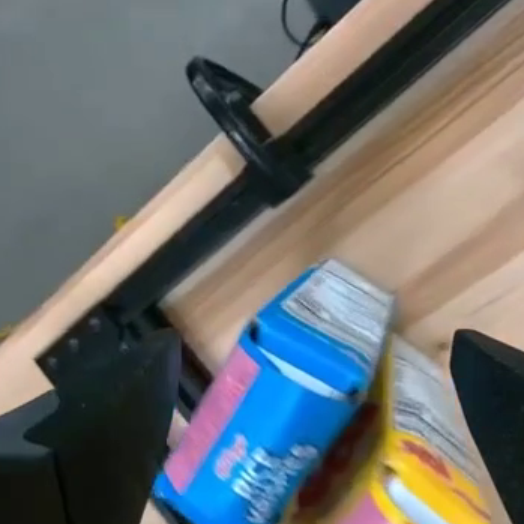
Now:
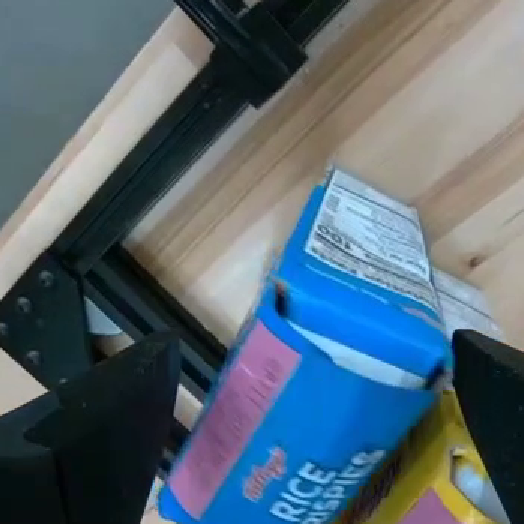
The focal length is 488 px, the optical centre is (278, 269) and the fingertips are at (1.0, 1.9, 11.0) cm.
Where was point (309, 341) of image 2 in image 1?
[268, 359]
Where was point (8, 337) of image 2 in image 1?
[57, 370]
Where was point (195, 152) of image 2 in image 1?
[224, 238]
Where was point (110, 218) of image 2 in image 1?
[152, 282]
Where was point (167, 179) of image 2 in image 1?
[199, 257]
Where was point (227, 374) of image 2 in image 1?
[213, 385]
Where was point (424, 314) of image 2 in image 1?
[354, 355]
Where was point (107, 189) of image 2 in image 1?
[153, 260]
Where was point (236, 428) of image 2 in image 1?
[216, 421]
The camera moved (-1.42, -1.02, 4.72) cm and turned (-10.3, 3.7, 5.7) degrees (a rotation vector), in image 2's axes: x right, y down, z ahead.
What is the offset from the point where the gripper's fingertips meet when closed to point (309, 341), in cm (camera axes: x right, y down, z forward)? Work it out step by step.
In image 1: (268, 359)
Lens distortion: small
With the camera's turn undone = (268, 359) rotated by (10.3, -3.7, -5.7) degrees = (241, 273)
Shift in x = 241 - 309 = -68 px
Pixels from centre = 241 - 278 = -37 px
Depth = (focal length * move right - pixels from centre * move ahead) / shift = (488 * (-1.42) - (-37) * 4.72) / (-68) = (-692.96 - (-174.64)) / (-68) = -518.32 / (-68) = 7.6 cm
Right of the camera = (x - centre x) * depth / focal length = (309 - 278) * 7.6 / 488 = 0.5 cm
Down from the camera = (y - centre y) * depth / focal length = (341 - 269) * 7.6 / 488 = 1.1 cm
From the fingertips = (right, down, depth) - fingertips = (0.5, 1.1, 7.6) - (1.0, 1.9, 11.0) = (-0.5, -0.8, -3.4) cm
Between the fingers? no
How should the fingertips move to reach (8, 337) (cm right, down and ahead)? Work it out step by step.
In image 1: (57, 370)
Lens distortion: small
With the camera's turn undone = (57, 370) rotated by (10.3, -3.7, -5.7) degrees = (31, 306)
Shift in y = 306 - 337 = -31 px
Pixels from centre = 306 - 269 = 37 px
Depth = (focal length * move down - pixels from centre * move ahead) / shift = (488 * (-1.02) - 37 * 4.72) / (-31) = (-497.76 - 174.64) / (-31) = -672.4 / (-31) = 21.7 cm
Right of the camera = (x - centre x) * depth / focal length = (8 - 278) * 21.7 / 488 = -12.0 cm
Down from the camera = (y - centre y) * depth / focal length = (337 - 269) * 21.7 / 488 = 3.0 cm
From the fingertips = (right, down, depth) - fingertips = (-12.0, 3.0, 21.7) - (1.0, 1.9, 11.0) = (-13.0, 1.1, 10.7) cm
Between the fingers? no
